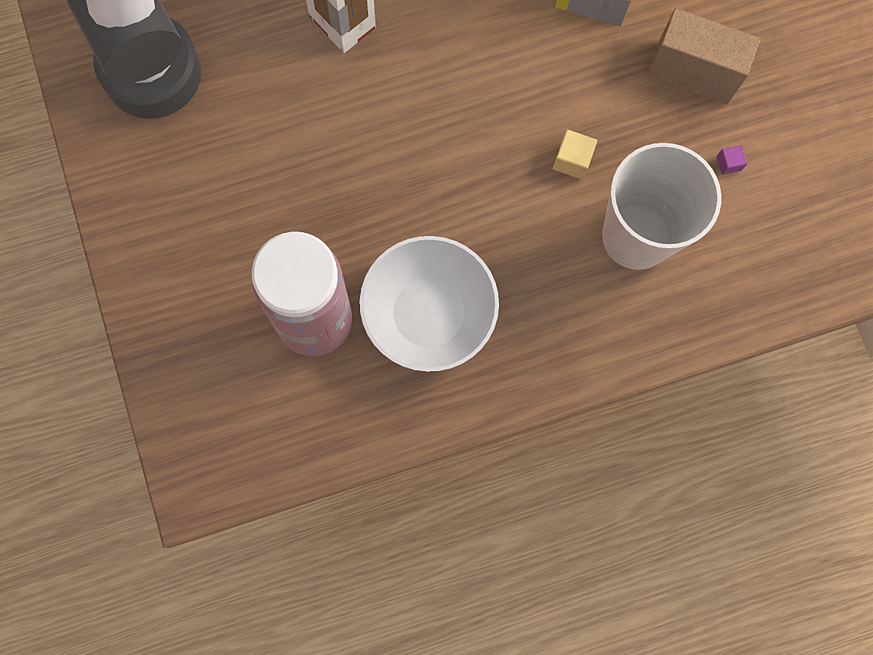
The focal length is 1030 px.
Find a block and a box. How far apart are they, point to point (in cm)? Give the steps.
Block: pixel (575, 154), depth ≈ 83.9 cm
Box: pixel (703, 56), depth ≈ 82.8 cm
Gap in the image plane ≈ 12.8 cm
Depth gap = 83.9 - 82.8 = 1.1 cm
Straight-line distance = sqrt(gap in the image plane^2 + depth gap^2) = sqrt(12.8^2 + 1.1^2) = 12.8 cm
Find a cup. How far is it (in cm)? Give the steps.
Location: (659, 204)
Edge pixels: (602, 232), (712, 169)
Size in the image = sqrt((712 - 602)^2 + (232 - 169)^2) = 127 px
Actual size ≈ 9.8 cm
Distance from the camera = focal length * actual size / size in the image = 1030 * 9.8 / 127 = 79.5 cm
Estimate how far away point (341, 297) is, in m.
0.72
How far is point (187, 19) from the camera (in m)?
0.89
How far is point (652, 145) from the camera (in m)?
0.76
